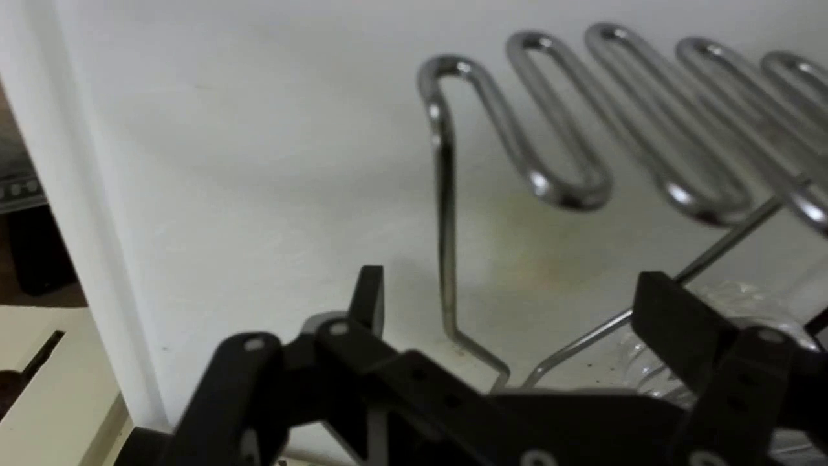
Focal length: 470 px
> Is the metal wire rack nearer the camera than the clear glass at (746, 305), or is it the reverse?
metal wire rack
